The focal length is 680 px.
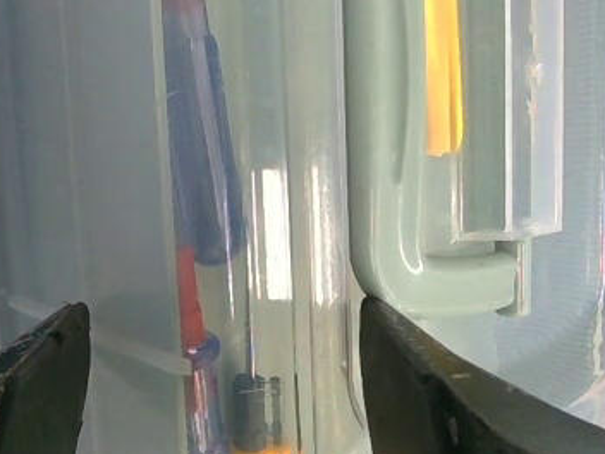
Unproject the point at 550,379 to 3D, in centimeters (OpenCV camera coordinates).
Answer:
(7.1, 4.4, 20.2)

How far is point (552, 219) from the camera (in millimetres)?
179

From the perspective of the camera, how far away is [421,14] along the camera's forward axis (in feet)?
0.485

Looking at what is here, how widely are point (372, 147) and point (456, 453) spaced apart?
0.071 metres

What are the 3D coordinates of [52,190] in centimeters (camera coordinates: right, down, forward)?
(-5.7, -0.9, 14.9)

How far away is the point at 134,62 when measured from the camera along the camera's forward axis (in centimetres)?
12.2

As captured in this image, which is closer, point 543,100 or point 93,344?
point 93,344

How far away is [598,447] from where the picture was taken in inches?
2.96

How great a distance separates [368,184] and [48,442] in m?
0.080

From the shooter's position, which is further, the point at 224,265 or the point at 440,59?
the point at 440,59

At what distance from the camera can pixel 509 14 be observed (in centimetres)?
16.5

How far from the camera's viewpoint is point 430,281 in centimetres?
15.6

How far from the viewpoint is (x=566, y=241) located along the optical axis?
0.200 metres

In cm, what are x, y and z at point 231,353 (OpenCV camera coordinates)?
(-1.4, 2.5, 13.4)

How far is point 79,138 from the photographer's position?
5.47 inches

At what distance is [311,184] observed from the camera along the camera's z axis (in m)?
0.135

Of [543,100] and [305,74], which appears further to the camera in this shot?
[543,100]

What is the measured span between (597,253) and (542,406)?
13.2 cm

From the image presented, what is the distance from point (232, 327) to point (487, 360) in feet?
0.259

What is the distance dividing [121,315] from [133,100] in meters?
0.043

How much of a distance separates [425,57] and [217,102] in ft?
0.168
